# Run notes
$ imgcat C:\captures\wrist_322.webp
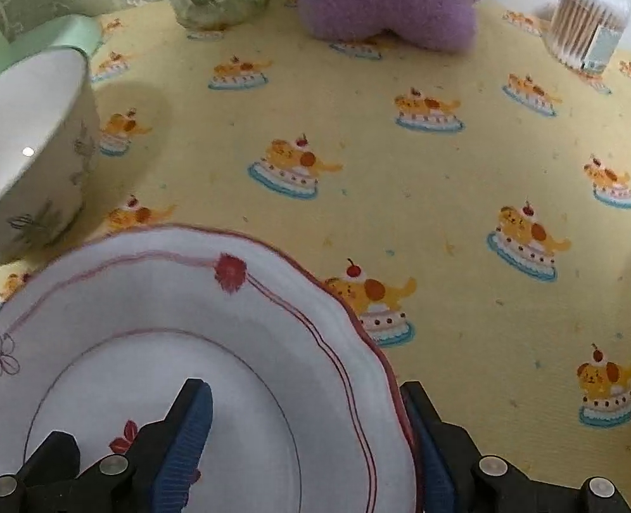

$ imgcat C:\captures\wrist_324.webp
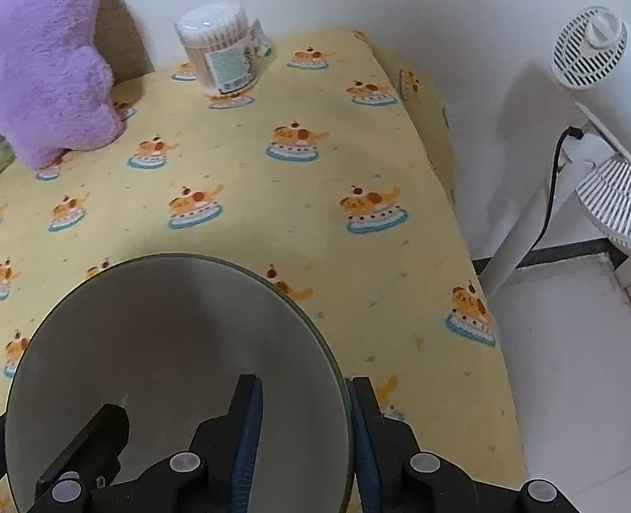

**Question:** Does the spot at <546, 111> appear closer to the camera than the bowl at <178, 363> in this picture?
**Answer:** no

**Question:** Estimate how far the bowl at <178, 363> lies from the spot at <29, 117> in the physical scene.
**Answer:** 263 millimeters

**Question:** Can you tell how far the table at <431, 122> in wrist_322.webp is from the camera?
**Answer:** 195 millimeters

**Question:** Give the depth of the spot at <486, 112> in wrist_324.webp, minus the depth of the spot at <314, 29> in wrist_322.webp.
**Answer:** 247 millimeters

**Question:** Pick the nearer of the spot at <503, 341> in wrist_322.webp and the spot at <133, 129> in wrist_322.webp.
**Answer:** the spot at <503, 341> in wrist_322.webp

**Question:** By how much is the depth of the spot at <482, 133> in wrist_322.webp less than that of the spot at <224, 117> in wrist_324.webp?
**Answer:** 103 millimeters

